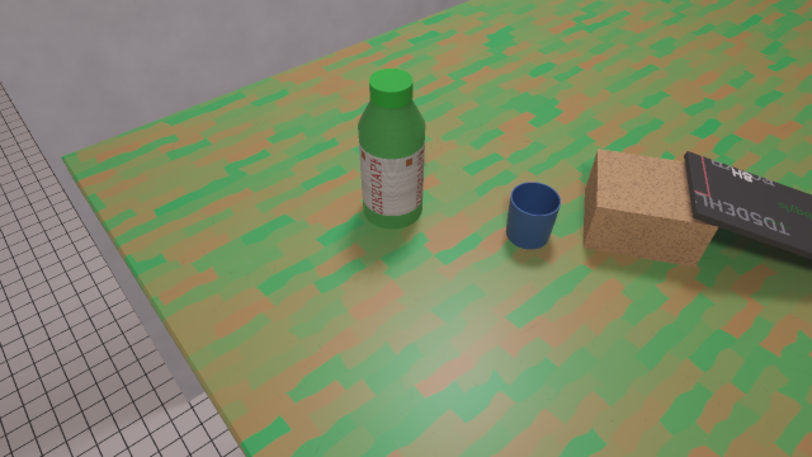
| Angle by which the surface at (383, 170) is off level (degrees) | 90° |
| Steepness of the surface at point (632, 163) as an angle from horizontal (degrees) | 0° |
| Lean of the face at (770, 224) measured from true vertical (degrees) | 77° |
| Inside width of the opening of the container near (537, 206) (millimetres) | 35 mm |
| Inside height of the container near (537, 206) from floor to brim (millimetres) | 33 mm |
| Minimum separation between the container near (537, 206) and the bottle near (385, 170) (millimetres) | 69 mm |
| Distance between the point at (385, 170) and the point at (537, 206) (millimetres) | 129 mm |
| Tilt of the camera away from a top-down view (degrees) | 44° |
